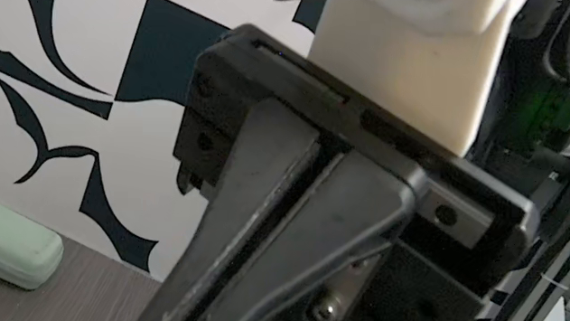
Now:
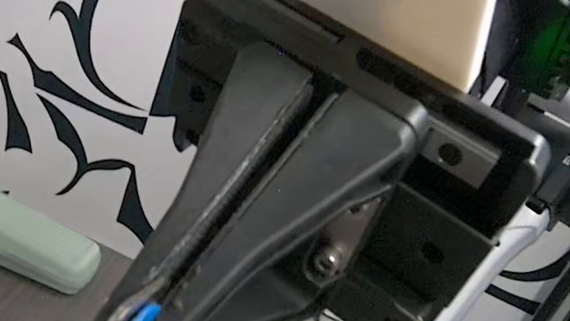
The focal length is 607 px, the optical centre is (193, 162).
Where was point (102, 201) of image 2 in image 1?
[64, 189]
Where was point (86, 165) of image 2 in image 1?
[47, 151]
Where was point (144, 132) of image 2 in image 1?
[108, 118]
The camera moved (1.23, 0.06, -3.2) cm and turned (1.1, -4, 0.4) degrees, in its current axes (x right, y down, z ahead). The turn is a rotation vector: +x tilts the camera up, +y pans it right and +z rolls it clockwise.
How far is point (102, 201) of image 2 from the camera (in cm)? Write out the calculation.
Same point in image 1: (64, 189)
Lens distortion: small
Without the rotation = (64, 189) rotated by (-1.1, 4, -0.4) degrees = (108, 201)
Shift in x = 108 - 102 = 6 px, too small to triangulate
Estimated depth ≈ 85.5 cm
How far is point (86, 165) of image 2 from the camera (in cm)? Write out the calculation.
Same point in image 1: (47, 151)
Lens distortion: small
Without the rotation = (47, 151) rotated by (-1.1, 4, -0.4) degrees = (91, 164)
Shift in x = 91 - 86 = 5 px, too small to triangulate
Estimated depth ≈ 84.3 cm
